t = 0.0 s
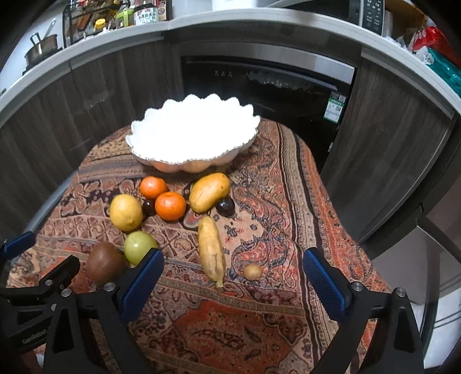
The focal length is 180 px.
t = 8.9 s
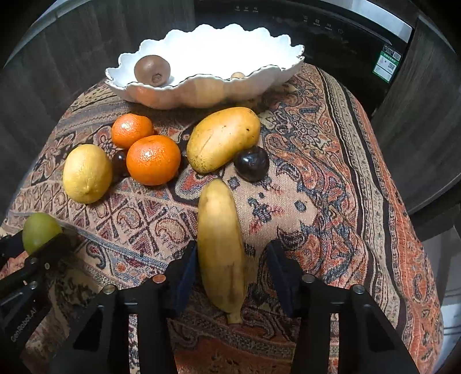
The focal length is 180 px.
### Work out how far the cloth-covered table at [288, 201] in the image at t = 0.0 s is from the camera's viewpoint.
approx. 29 cm

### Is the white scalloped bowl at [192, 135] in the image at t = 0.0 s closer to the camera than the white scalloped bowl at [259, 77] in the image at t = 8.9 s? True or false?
false

